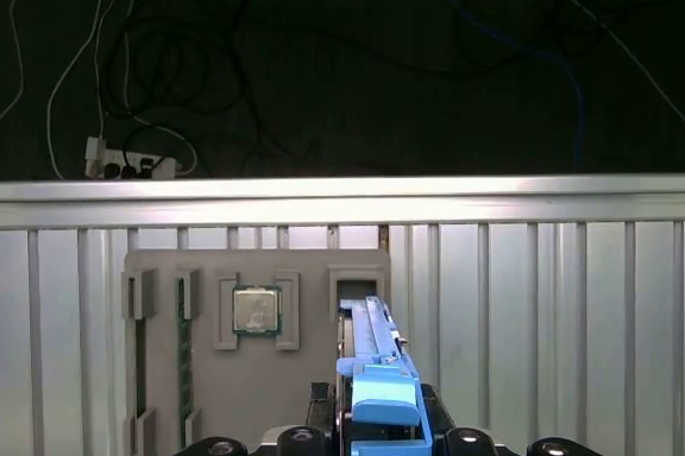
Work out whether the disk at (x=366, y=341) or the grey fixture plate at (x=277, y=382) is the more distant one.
grey fixture plate

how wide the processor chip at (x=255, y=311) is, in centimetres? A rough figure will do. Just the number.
4

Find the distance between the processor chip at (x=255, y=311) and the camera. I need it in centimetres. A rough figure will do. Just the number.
35

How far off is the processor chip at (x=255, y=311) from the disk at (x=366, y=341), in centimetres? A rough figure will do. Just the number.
19

